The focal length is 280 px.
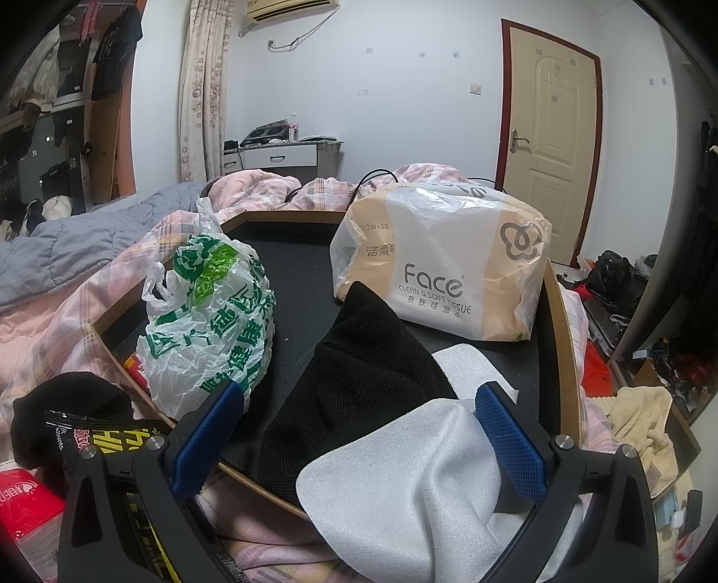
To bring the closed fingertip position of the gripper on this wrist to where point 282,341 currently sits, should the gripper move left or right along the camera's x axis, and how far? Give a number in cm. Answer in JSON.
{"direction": "left", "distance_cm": 4.6}

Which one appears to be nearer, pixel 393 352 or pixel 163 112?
pixel 393 352

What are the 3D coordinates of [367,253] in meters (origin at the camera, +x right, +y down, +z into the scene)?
(0.008, -0.035, 0.182)

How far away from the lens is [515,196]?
1.80 meters

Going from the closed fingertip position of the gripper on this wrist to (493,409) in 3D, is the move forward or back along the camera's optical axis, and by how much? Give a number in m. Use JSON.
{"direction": "back", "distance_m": 0.041}

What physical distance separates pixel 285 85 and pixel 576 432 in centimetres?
258.3

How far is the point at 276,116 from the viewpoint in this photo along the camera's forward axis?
6.146 ft

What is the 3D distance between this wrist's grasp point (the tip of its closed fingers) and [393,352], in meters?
0.02

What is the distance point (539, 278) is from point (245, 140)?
7.675ft

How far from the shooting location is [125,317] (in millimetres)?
192

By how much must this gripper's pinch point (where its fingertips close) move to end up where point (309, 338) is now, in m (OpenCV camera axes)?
(-0.030, -0.017, 0.040)

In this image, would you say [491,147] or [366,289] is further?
[491,147]

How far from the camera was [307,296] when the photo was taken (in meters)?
0.21

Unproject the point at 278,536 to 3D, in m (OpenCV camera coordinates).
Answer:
(-0.029, 0.086, 0.074)

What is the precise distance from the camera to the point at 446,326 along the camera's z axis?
0.16 m

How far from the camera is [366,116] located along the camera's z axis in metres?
1.77

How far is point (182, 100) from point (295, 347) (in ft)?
6.85

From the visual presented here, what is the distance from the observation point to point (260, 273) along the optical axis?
14.6cm

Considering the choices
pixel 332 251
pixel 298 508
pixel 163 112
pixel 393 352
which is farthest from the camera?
pixel 163 112

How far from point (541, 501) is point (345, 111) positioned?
2.34 meters

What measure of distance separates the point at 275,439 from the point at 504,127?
2.31m

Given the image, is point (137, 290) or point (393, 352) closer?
point (393, 352)

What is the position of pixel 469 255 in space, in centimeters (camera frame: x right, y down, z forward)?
(6.4, -2.9, 14.5)

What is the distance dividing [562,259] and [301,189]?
2403mm

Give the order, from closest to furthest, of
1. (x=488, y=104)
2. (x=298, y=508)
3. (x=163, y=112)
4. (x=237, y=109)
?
1. (x=298, y=508)
2. (x=163, y=112)
3. (x=488, y=104)
4. (x=237, y=109)

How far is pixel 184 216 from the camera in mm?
259

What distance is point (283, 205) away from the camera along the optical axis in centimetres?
50.9
